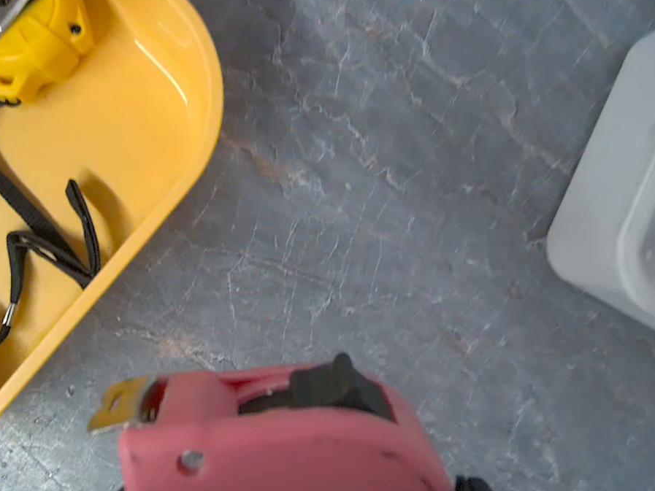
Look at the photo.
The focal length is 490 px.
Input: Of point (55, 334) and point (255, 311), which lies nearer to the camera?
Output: Point (55, 334)
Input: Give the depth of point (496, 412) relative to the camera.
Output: Approximately 285 millimeters
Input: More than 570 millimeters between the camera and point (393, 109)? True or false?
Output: False
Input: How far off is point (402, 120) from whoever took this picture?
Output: Approximately 274 millimeters
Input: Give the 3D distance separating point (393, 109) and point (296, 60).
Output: Approximately 59 millimeters
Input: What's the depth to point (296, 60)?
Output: Approximately 263 millimeters
